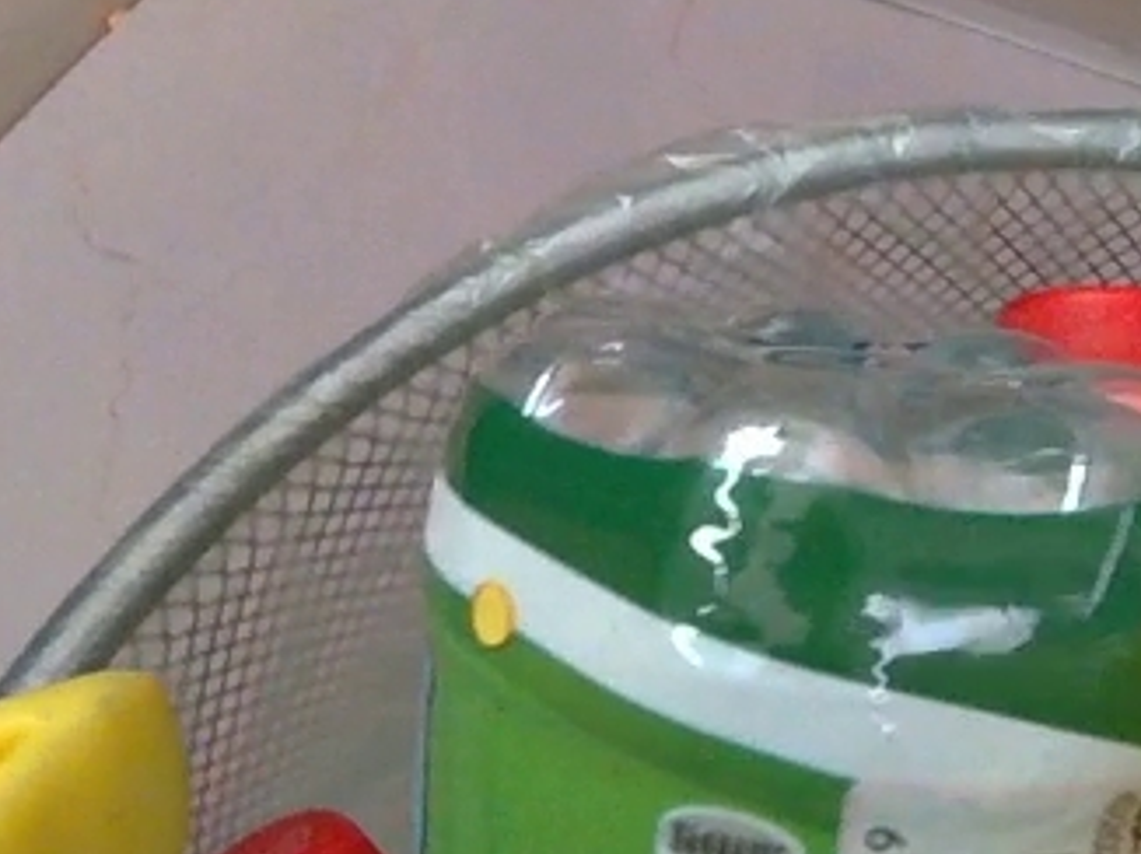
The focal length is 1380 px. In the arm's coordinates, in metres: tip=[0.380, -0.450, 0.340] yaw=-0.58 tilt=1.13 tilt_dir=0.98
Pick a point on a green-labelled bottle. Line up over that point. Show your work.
Green-labelled bottle: at (827, 691)
Spot straight below the gripper: (711, 741)
Offset right in the image ≈ 0.006 m
Offset up in the image ≈ -0.002 m
Image right, in the arm's axes = (cos(yaw), sin(yaw)) = (cos(-0.58), sin(-0.58)) = (0.836, -0.548)
Image up, in the arm's axes = (-sin(yaw), cos(yaw)) = (0.548, 0.836)
Move = offset right × image right + offset up × image up = 0.006 × (0.836, -0.548) + (-0.002) × (0.548, 0.836) = (0.004, -0.005) m
New position = tip + move = (0.380, -0.450) + (0.004, -0.005) = (0.384, -0.455) m
Length of the move = √(0.004² + (-0.005)²) = 0.006 m
Lined up before the move (within 0.02 m)? 0.006 < 0.02, so yes
